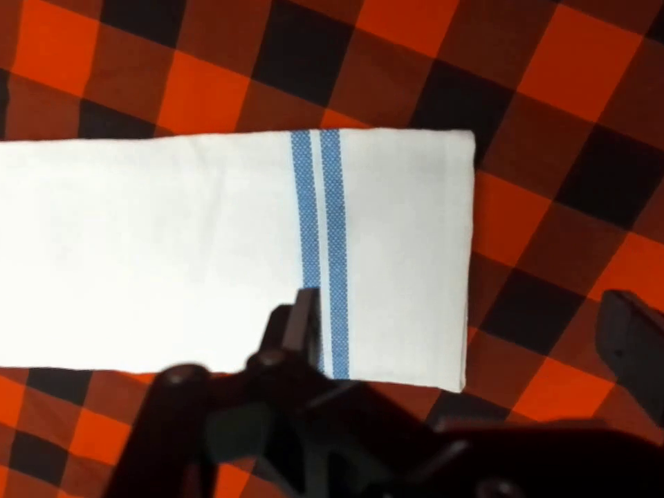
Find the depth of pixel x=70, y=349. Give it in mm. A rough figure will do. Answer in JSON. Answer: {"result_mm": 327}
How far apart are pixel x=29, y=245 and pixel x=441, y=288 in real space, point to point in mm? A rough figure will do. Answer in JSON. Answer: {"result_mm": 238}
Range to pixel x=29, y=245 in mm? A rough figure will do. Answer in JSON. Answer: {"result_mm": 306}
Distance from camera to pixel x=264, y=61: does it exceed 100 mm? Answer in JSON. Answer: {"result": true}
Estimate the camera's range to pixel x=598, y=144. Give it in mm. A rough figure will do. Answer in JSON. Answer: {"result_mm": 233}
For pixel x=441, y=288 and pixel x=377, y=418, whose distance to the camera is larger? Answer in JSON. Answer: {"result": "pixel x=441, y=288"}
